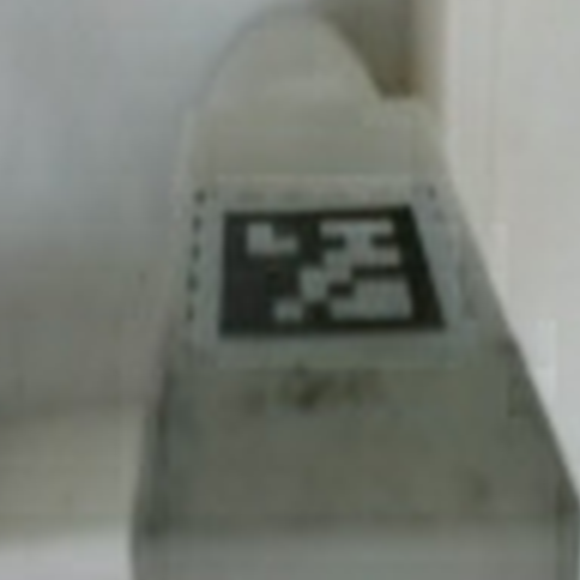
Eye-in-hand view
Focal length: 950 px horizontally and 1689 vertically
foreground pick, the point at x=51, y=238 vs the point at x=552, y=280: the point at x=552, y=280
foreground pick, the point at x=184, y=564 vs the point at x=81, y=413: the point at x=184, y=564
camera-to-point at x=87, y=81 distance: 151 millimetres
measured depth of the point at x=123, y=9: 149 millimetres
